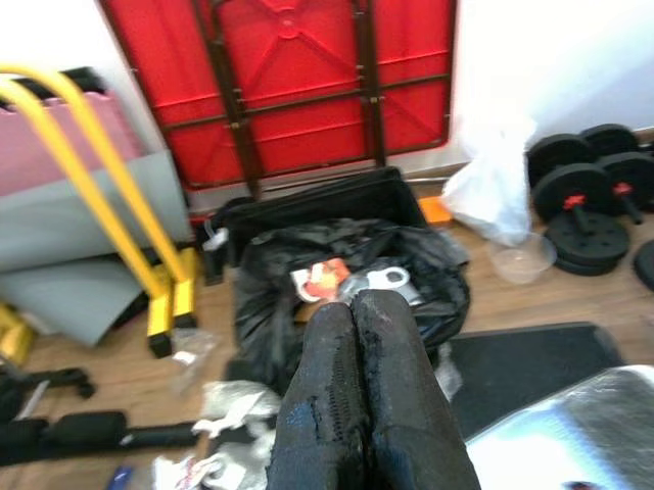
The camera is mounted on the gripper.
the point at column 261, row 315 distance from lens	34 in
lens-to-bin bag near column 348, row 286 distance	39 in
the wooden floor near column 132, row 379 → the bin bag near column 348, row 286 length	24 in
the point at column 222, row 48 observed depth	40 in
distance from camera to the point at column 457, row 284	34 in
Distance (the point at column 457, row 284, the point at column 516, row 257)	15 in
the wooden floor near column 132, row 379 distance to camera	42 in
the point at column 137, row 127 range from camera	48 in
